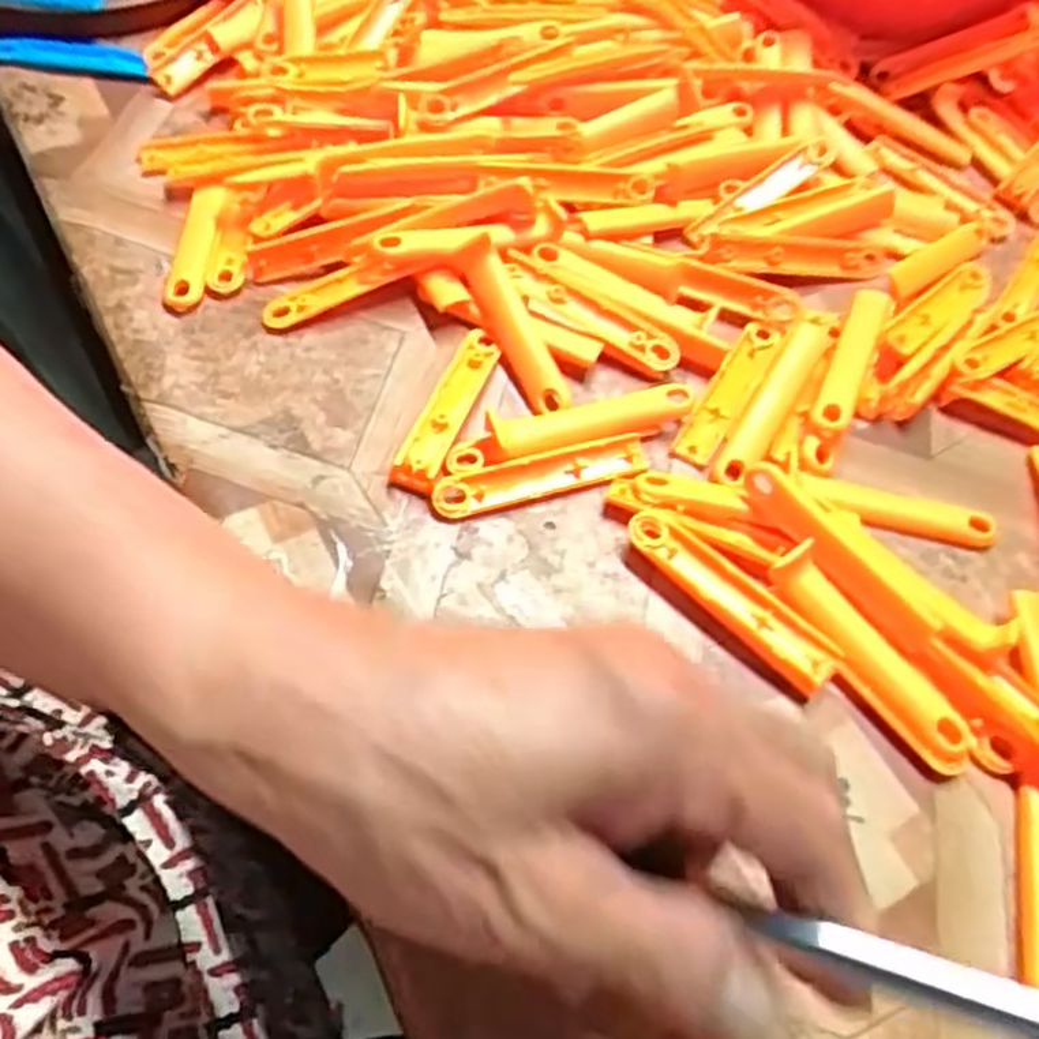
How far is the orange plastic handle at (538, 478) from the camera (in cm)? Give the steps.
Opposite edges: (430, 505), (644, 457)
Physical span ≈ 7.5 cm
Span in the image = sqrt((644 - 430)^2 + (505 - 457)^2) = 219 px
Focal length ≈ 920 px
Depth = focal length * physical span / span in the image = 920 * 7.5 / 219 = 31.5 cm
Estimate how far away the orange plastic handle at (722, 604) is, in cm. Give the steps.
Opposite edges: (635, 516), (827, 682)
Physical span ≈ 8.0 cm
Span in the image = sqrt((827 - 635)^2 + (682 - 516)^2) = 254 px
Depth = focal length * physical span / span in the image = 920 * 8.0 / 254 = 29.0 cm
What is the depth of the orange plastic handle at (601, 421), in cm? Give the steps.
Opposite edges: (494, 439), (691, 403)
Physical span ≈ 7.1 cm
Span in the image = sqrt((691 - 494)^2 + (439 - 403)^2) = 200 px
Depth = focal length * physical span / span in the image = 920 * 7.1 / 200 = 32.7 cm
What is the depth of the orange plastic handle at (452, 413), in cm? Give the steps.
Opposite edges: (484, 333), (404, 490)
Physical span ≈ 6.2 cm
Span in the image = sqrt((484 - 404)^2 + (490 - 333)^2) = 176 px
Depth = focal length * physical span / span in the image = 920 * 6.2 / 176 = 32.4 cm
